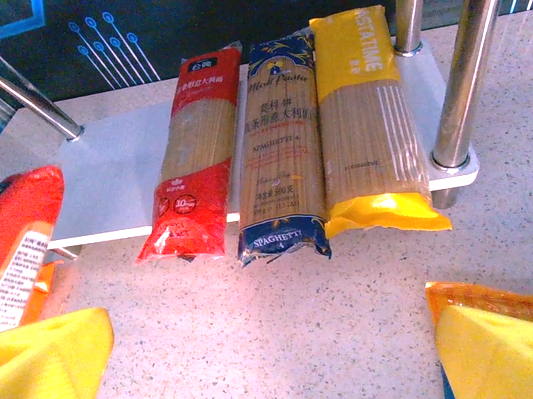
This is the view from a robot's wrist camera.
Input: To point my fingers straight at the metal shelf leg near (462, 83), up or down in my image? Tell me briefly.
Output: Direction: up.
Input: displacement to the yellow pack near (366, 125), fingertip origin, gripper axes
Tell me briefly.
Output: Should be 8.3 cm to the right, 0.8 cm up and 21.4 cm forward.
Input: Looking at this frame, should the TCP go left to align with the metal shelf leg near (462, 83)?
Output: No.
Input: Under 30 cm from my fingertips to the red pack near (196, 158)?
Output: Yes.
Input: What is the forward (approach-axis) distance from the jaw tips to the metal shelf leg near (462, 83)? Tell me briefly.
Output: 14.5 cm.
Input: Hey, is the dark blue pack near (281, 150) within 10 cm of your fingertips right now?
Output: No.
